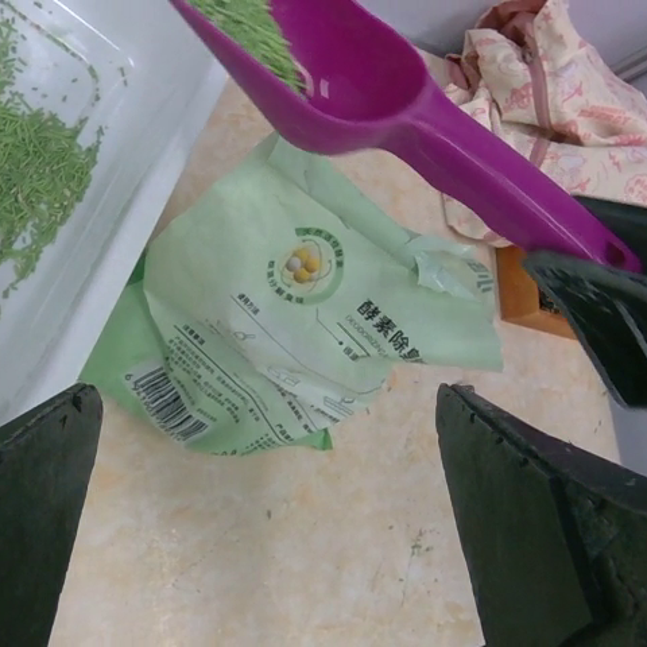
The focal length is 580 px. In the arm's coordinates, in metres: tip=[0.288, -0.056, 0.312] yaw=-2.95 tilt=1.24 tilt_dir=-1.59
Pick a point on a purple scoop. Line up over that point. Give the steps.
Purple scoop: pixel (374, 104)
Spot straight below the gripper: (40, 467)
Gap right in the picture ≈ 0.054 m
Gap up in the picture ≈ 0.120 m
Picture right, in the arm's axes = (cos(yaw), sin(yaw)) = (cos(-2.95), sin(-2.95)) = (-0.982, -0.190)
Picture up, in the arm's axes = (-sin(yaw), cos(yaw)) = (0.190, -0.982)
Move = gap right · picture right + gap up · picture up = 0.054 · (-0.982, -0.190) + 0.120 · (0.190, -0.982) = (-0.030, -0.128) m
Target = tip + move = (0.288, -0.056) + (-0.030, -0.128) = (0.258, -0.184) m
Length of the move = √((-0.030)² + (-0.128)²) = 0.131 m
Lined up already (within 0.02 m)? 0.131 ≥ 0.02, so no
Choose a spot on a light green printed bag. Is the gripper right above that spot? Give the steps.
Light green printed bag: pixel (287, 295)
Spot straight below the gripper: (40, 467)
Gap right in the picture ≈ 0.102 m
Gap up in the picture ≈ 0.094 m
Picture right, in the arm's axes = (cos(yaw), sin(yaw)) = (cos(-2.95), sin(-2.95)) = (-0.982, -0.190)
Picture up, in the arm's axes = (-sin(yaw), cos(yaw)) = (0.190, -0.982)
Move = gap right · picture right + gap up · picture up = 0.102 · (-0.982, -0.190) + 0.094 · (0.190, -0.982) = (-0.082, -0.112) m
Target = tip + move = (0.288, -0.056) + (-0.082, -0.112) = (0.206, -0.168) m
Length of the move = √((-0.082)² + (-0.112)²) = 0.139 m
Lined up (within 0.02 m)? 0.139 ≥ 0.02, so no
